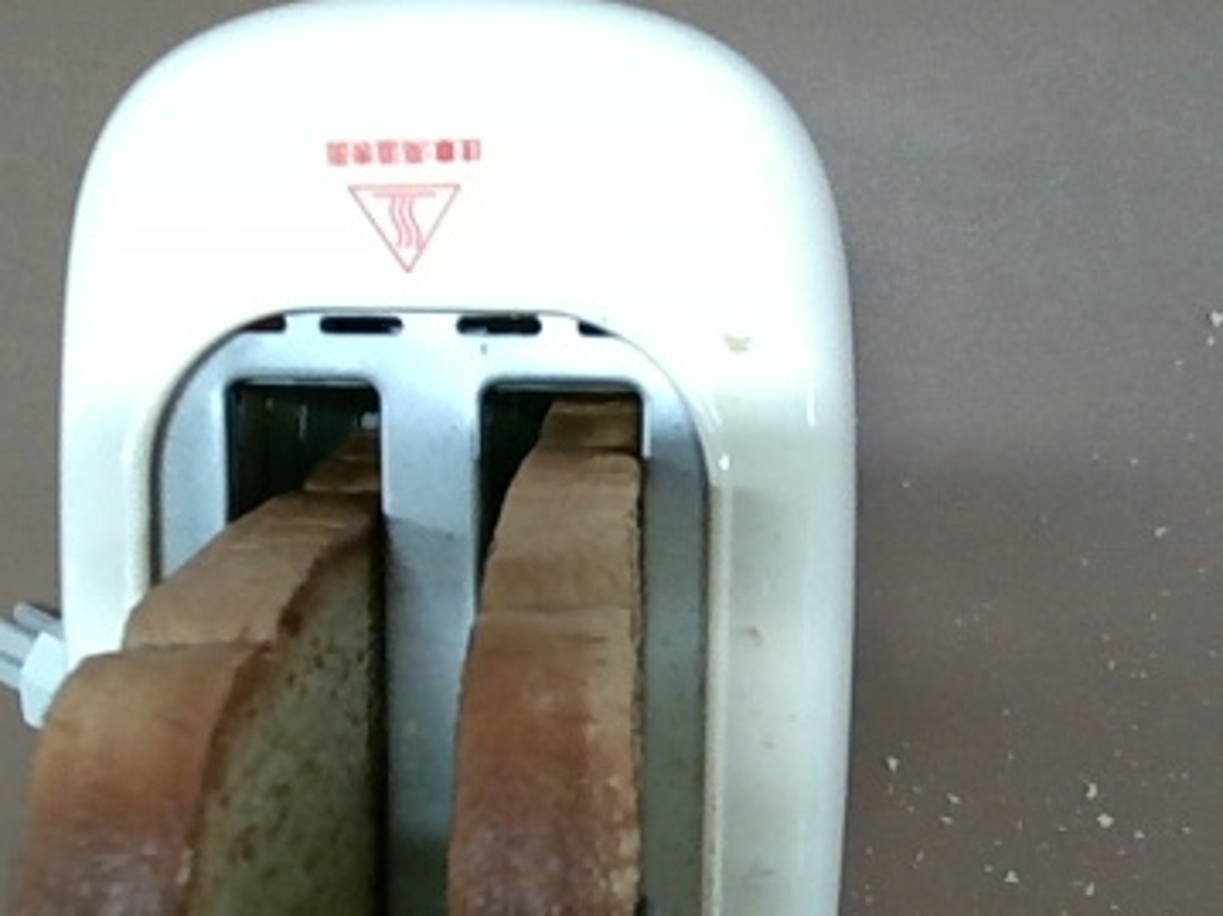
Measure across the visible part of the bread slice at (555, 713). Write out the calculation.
True size ~ 1.8 cm
Edges: (461, 713), (638, 713)
Apparent size = 638 - 461 = 177 px
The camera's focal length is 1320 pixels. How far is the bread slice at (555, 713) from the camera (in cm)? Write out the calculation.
Depth = focal length * true size / apparent size = 1320 * 1.8 / 177 = 13.4 cm
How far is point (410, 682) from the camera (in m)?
0.210
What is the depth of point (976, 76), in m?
0.340
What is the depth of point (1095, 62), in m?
0.336
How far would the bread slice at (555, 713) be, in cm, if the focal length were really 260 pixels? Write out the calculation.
Depth = focal length * true size / apparent size = 260 * 1.8 / 177 = 2.6 cm
